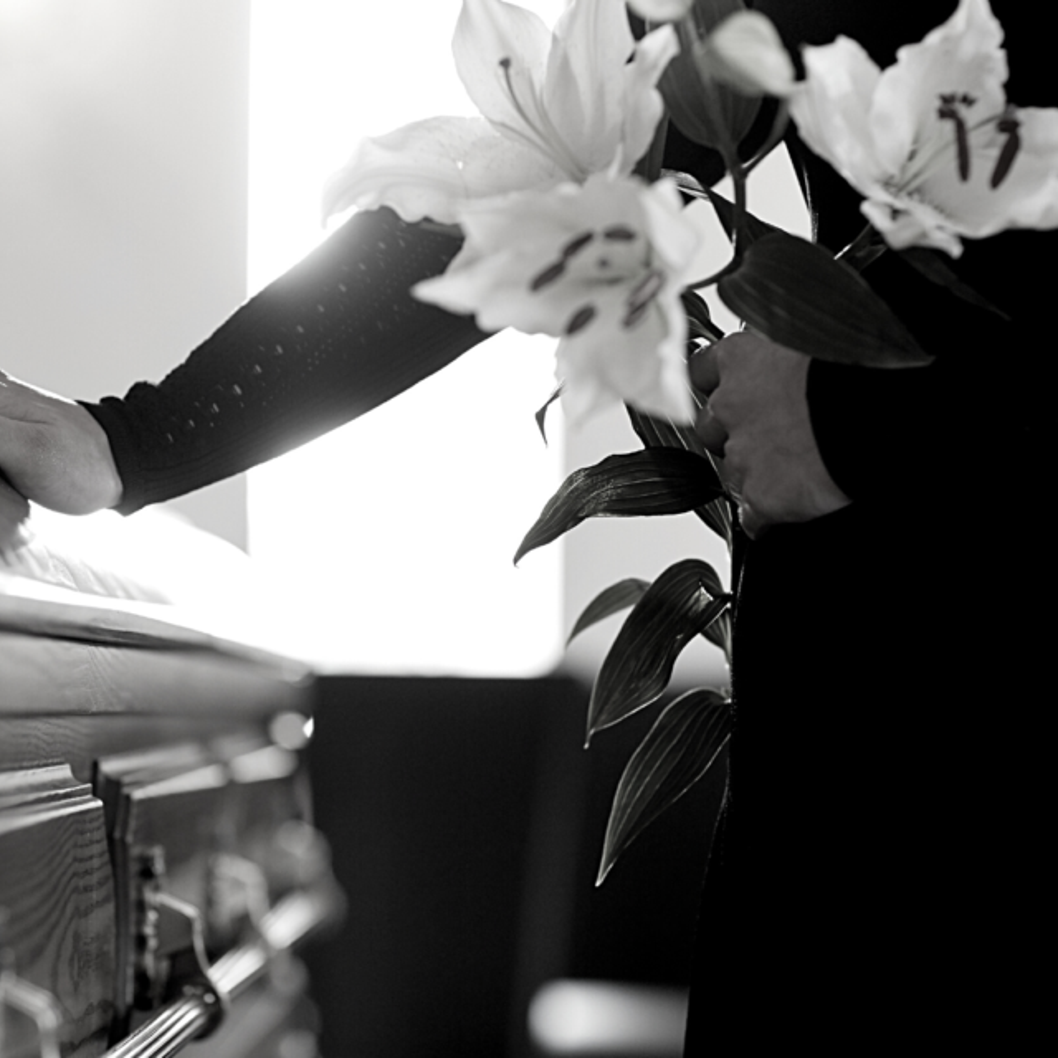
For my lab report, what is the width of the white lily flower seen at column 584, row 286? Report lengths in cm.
14 cm wide.

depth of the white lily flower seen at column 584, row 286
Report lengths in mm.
It's about 1098 mm away.

